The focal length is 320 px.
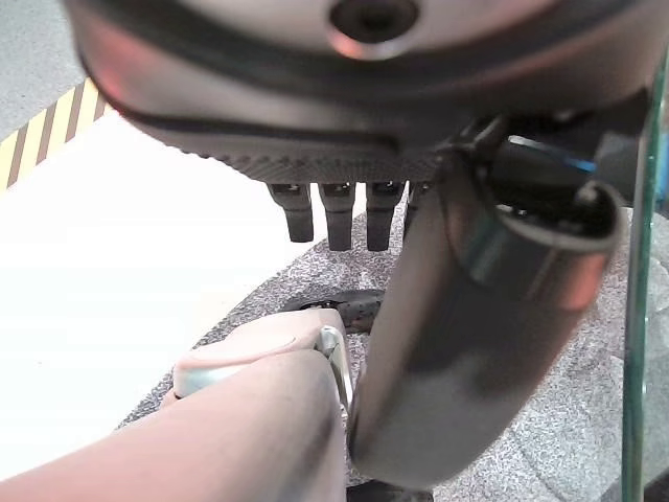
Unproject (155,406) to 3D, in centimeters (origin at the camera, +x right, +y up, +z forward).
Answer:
(-29.6, -21.5, 47.7)

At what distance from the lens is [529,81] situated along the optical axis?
46mm

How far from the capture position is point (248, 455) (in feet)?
0.29

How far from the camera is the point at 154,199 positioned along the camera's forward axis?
50.6cm

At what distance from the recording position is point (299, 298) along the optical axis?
0.49 meters

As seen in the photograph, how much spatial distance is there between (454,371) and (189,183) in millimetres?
554

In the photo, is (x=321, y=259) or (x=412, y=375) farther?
(x=321, y=259)

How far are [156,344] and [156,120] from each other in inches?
20.53

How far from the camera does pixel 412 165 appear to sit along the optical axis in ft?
0.21

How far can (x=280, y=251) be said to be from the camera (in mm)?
509

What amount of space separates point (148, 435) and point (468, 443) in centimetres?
8.3

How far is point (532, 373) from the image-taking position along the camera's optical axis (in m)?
0.06

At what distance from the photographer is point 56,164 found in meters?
0.50

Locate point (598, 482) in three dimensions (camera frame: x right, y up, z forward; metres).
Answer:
(0.390, -0.344, 0.490)

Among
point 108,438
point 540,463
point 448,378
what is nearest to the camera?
point 448,378

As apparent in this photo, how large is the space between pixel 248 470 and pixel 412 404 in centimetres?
4.9

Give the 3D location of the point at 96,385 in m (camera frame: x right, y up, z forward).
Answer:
(-0.383, -0.183, 0.472)

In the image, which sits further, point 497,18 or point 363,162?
point 363,162

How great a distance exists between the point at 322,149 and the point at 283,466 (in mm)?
93

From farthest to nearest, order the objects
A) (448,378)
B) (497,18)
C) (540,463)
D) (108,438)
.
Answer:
1. (540,463)
2. (108,438)
3. (448,378)
4. (497,18)

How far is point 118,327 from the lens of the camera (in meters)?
0.48

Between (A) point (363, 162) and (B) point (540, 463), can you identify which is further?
(B) point (540, 463)

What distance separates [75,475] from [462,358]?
8.3 centimetres
